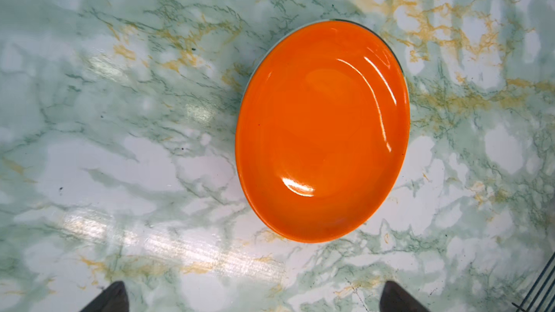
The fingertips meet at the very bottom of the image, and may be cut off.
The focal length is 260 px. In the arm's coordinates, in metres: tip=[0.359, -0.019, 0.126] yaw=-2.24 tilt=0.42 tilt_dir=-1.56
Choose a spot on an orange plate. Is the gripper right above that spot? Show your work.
Orange plate: pixel (322, 128)
Spot straight below the gripper: (201, 188)
Offset right in the image: about 0.099 m
Offset up in the image: about 0.040 m
Image right, in the arm's axes = (cos(yaw), sin(yaw)) = (cos(-2.24), sin(-2.24)) = (-0.620, -0.784)
Image up, in the arm's axes = (-sin(yaw), cos(yaw)) = (0.784, -0.620)
Move = offset right * image right + offset up * image up = 0.099 * (-0.620, -0.784) + 0.040 * (0.784, -0.620) = (-0.030, -0.102) m
Target = tip + move = (0.359, -0.019) + (-0.030, -0.102) = (0.329, -0.121) m
Distance to move = sqrt((-0.030)^2 + (-0.102)^2) = 0.106 m
Lined up (within 0.02 m)? 0.106 >= 0.02, so no
